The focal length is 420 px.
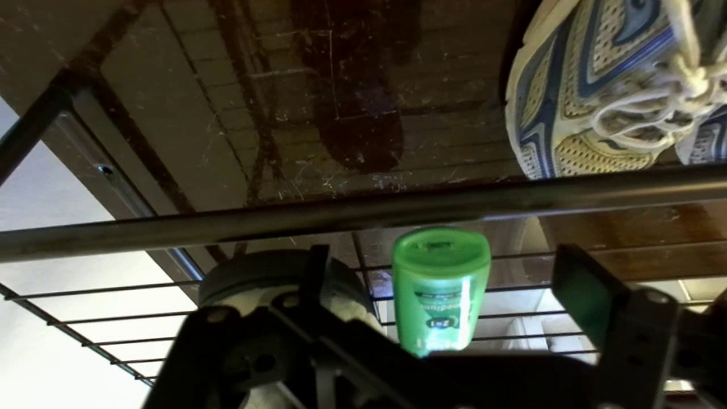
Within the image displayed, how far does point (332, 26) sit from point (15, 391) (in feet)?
2.102

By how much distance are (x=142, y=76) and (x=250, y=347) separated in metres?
0.252

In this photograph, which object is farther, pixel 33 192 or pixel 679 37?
pixel 33 192

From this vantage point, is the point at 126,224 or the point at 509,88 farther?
the point at 509,88

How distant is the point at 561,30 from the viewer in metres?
0.227

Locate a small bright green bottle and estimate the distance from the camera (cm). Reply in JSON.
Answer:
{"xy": [441, 295], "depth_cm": 18.2}

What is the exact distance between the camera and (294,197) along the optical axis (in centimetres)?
38.5

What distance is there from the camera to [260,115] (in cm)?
31.4

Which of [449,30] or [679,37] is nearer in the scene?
[679,37]

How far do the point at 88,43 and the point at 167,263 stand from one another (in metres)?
0.240

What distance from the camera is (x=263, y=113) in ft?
1.024

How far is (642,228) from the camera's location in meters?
0.411

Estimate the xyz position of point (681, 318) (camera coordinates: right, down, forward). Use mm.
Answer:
(84, 30, 111)

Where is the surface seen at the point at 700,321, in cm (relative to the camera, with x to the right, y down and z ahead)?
(9.1, 3.1, 11.3)

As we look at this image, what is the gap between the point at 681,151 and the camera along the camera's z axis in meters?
0.295

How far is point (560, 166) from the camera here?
0.277 m

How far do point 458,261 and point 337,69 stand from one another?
0.556 feet

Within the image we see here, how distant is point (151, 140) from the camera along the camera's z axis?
331mm
